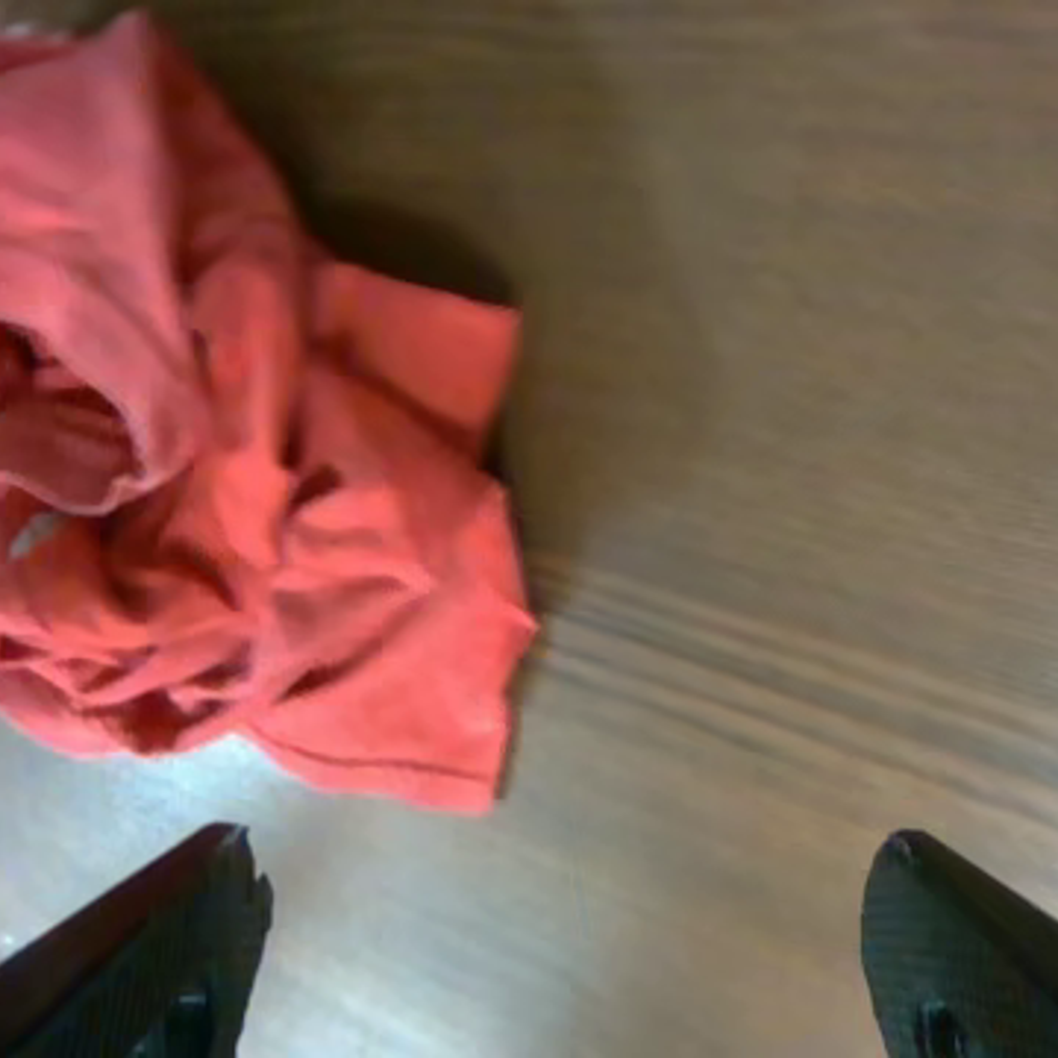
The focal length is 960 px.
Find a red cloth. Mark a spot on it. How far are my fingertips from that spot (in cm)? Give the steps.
Where the fingertips would meet: at (559, 876), depth ≈ 9.5 cm
Red cloth: at (233, 392), depth ≈ 23.0 cm
Forward = object depth - fingertip depth = 23.0 - 9.5 = 13.5 cm
Right of the fingertips ≈ -7.9 cm
Down from the fingertips ≈ -6.7 cm
Distance = √(forward² + right² + down²) = √(13.5² + (-7.9)² + (-6.7)²) = 17.0 cm
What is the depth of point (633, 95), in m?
0.229
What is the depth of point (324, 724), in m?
0.284
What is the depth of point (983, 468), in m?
0.210
